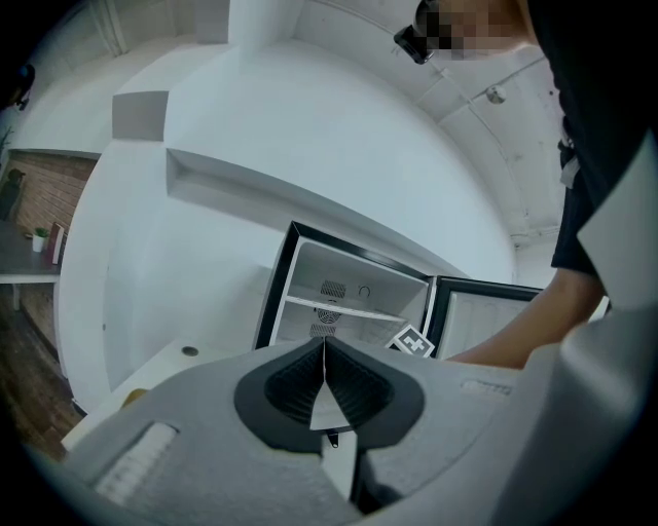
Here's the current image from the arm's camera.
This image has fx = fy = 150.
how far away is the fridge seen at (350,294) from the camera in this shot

0.540 metres

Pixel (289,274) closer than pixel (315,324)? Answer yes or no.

yes

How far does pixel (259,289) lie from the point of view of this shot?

0.612 metres

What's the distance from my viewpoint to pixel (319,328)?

0.495 metres

